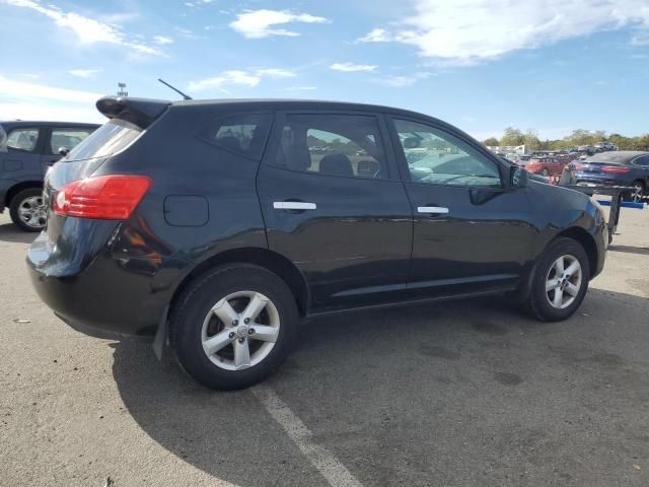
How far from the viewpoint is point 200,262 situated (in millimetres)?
2857

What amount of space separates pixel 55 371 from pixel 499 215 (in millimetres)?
3316

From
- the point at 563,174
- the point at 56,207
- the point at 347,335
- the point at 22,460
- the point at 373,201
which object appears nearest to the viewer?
the point at 22,460

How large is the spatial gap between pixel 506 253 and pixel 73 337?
337cm

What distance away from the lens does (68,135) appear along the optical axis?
845cm

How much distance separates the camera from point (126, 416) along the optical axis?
112 inches

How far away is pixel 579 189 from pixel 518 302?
373 centimetres

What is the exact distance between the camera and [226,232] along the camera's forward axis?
2.89m

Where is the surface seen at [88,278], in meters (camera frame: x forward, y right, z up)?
(2.70, -1.22, -0.18)

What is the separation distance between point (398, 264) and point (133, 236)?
174 centimetres

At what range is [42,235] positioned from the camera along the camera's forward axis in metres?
3.21

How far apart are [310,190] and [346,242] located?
41 centimetres

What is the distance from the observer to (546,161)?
3266 centimetres

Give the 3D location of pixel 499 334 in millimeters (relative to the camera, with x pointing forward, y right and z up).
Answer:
(4262, 1428, -741)

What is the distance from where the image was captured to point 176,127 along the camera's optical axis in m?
2.92

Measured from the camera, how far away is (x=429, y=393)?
10.5ft

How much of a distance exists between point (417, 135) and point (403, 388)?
5.86 ft

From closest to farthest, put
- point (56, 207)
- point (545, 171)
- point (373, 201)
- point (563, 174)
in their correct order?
point (56, 207)
point (373, 201)
point (563, 174)
point (545, 171)

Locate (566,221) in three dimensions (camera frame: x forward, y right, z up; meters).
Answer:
(4.41, 2.04, 0.18)

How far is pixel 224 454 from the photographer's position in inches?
99.0

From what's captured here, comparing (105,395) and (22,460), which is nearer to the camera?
(22,460)

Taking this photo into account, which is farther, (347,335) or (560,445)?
(347,335)

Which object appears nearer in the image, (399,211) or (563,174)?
(399,211)
